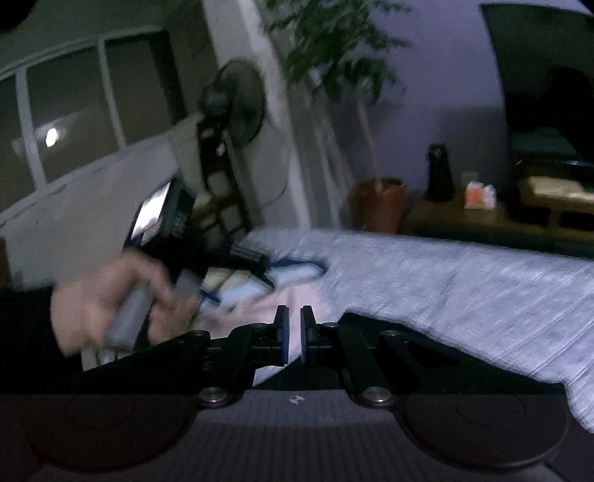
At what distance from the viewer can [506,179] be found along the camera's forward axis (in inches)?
39.85

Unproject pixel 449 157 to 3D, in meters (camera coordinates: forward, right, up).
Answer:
(1.167, 0.748, 0.460)

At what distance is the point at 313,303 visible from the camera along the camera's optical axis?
0.46m

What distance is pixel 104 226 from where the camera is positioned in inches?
74.20

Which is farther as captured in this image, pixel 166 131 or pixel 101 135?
pixel 166 131

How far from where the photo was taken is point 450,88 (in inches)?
39.00

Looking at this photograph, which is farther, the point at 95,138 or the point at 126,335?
the point at 95,138

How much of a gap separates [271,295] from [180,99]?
2621mm

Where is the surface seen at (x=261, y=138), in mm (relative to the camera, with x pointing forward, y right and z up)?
(1283, -183, 557)

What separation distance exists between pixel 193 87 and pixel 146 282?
263.6 centimetres

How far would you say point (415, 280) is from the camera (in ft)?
1.51

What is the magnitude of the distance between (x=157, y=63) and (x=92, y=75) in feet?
2.25

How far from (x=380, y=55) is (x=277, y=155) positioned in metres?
0.76

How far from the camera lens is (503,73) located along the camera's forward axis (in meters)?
0.61

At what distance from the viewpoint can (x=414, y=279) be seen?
463 mm

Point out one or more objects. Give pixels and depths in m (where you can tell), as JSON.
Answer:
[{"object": "standing fan", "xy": [234, 111], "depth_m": 1.124}, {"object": "black garment", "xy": [446, 356]}]

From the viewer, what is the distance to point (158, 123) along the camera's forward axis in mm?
2166

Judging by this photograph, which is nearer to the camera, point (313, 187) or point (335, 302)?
point (335, 302)
